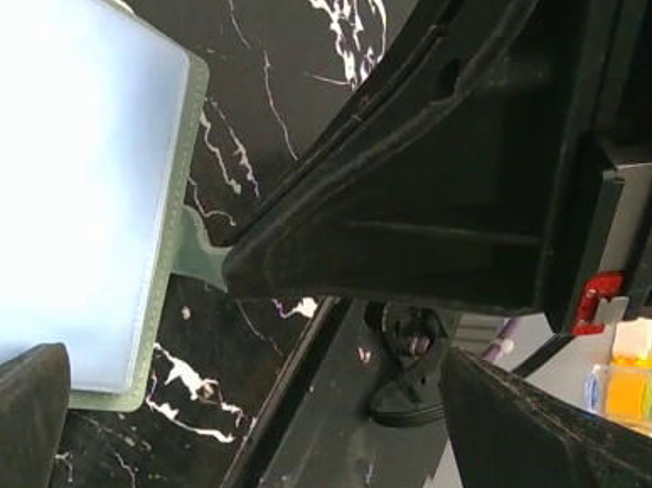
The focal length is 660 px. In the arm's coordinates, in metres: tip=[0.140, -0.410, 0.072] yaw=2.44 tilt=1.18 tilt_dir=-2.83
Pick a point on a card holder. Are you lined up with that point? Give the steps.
Card holder: pixel (17, 228)
Where the gripper would land if lowered straight down: (125, 354)
Gap right in the picture ≈ -0.035 m
Gap up in the picture ≈ 0.031 m
Picture right, in the arm's axes = (cos(yaw), sin(yaw)) = (cos(2.44), sin(2.44)) = (-0.764, 0.645)
Picture up, in the arm's axes = (-sin(yaw), cos(yaw)) = (-0.645, -0.764)
Move = gap right * picture right + gap up * picture up = -0.035 * (-0.764, 0.645) + 0.031 * (-0.645, -0.764) = (0.007, -0.046) m
New position = tip + move = (0.140, -0.410) + (0.007, -0.046) = (0.147, -0.456) m
Distance to move = sqrt(0.007^2 + (-0.046)^2) = 0.047 m
Lined up (within 0.02 m)? 0.047 >= 0.02, so no
